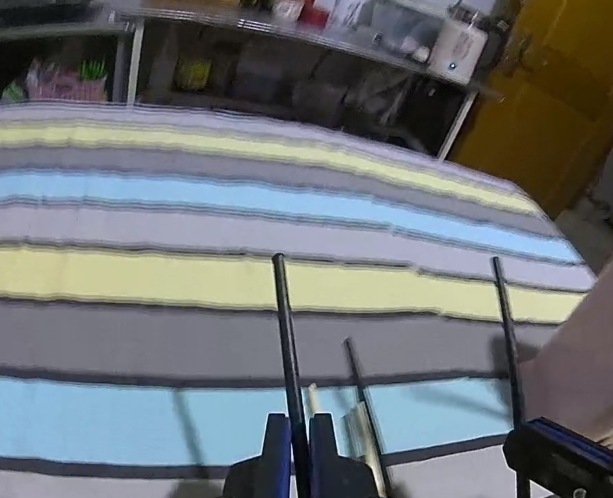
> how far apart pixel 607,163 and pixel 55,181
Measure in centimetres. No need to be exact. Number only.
374
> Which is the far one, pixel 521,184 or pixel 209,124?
pixel 521,184
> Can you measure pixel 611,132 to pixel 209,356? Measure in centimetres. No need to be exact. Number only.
209
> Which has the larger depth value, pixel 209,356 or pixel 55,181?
pixel 55,181
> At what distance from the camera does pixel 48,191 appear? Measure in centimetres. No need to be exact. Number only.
29
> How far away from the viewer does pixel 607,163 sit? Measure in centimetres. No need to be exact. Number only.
280
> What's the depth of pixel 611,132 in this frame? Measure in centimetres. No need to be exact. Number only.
155
